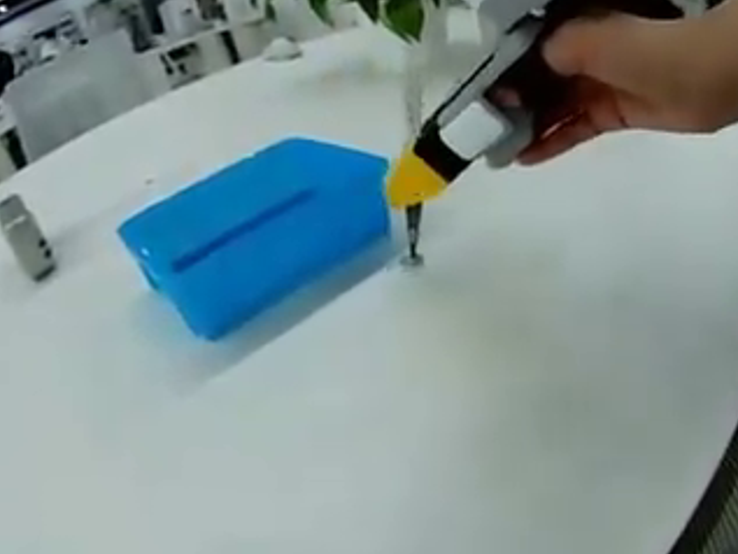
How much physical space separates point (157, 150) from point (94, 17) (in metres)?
4.922

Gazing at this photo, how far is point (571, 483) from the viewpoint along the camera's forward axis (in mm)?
186

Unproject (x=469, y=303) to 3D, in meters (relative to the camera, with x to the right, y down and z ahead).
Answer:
(0.059, 0.014, 0.285)

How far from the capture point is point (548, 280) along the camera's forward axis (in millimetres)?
292

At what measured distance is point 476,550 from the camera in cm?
16.9

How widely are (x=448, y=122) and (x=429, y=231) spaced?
0.426 ft

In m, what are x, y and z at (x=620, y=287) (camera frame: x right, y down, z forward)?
(0.157, 0.001, 0.279)

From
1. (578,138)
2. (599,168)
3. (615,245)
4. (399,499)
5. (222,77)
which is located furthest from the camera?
(222,77)

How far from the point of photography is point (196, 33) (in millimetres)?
2631

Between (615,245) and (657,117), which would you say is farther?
(615,245)

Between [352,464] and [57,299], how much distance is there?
1.046 feet

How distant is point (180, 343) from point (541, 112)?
0.253 meters

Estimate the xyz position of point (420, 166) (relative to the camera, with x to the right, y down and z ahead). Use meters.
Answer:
(0.028, -0.058, 0.255)

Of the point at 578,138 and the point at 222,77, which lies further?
the point at 222,77

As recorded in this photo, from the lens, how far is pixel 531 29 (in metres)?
0.192

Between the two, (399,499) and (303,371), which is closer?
(399,499)

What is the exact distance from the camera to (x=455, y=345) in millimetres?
260

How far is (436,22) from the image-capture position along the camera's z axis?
0.688 m

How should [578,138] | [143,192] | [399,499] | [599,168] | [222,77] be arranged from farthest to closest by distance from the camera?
[222,77], [143,192], [599,168], [578,138], [399,499]

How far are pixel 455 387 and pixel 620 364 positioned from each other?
0.091 meters

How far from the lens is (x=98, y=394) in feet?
0.868

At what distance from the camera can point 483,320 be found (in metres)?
0.272

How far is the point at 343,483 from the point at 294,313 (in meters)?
0.125
